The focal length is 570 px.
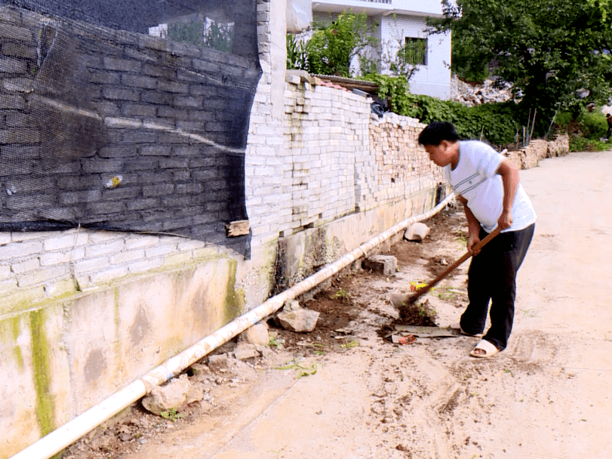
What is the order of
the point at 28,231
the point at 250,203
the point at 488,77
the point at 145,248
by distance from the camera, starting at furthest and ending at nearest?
1. the point at 488,77
2. the point at 250,203
3. the point at 145,248
4. the point at 28,231

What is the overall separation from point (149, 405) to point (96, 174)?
133cm

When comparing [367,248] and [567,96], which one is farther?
[567,96]

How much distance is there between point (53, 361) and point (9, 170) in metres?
0.93

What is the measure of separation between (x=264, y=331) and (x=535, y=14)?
782 inches

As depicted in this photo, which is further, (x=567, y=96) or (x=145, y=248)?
(x=567, y=96)

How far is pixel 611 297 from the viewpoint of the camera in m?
5.33

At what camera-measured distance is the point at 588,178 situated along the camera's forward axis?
1453 cm

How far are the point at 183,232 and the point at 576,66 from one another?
2022cm

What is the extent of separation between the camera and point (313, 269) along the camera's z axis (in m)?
5.62

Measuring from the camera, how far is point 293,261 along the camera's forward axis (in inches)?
204

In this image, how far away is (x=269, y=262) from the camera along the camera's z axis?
4714mm

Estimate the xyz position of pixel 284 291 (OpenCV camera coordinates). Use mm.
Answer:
(-191, 533, 4919)

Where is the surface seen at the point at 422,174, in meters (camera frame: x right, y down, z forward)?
(2.08, -0.98, 10.17)

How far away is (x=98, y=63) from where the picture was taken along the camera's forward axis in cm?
293

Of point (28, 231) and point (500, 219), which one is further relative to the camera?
point (500, 219)

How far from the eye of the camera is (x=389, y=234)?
7535 mm

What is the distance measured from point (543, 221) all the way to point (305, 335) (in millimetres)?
6332

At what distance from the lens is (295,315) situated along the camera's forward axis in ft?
14.8

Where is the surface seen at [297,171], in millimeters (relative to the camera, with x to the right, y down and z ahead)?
(-78, -535, 5265)

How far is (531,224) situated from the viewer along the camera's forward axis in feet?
13.1

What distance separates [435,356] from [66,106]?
113 inches

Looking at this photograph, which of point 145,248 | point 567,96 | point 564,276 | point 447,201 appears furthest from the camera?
point 567,96
